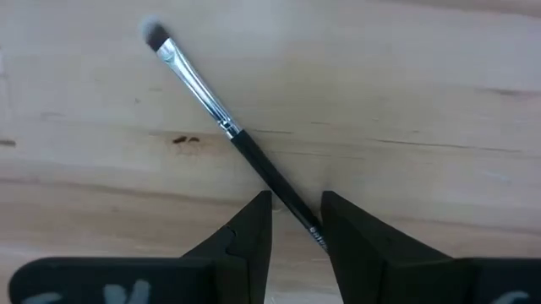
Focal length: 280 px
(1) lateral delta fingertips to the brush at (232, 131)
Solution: Seen from the wrist camera, the brush at (232, 131) is offset from the fingertips by 1.0 inches to the left.
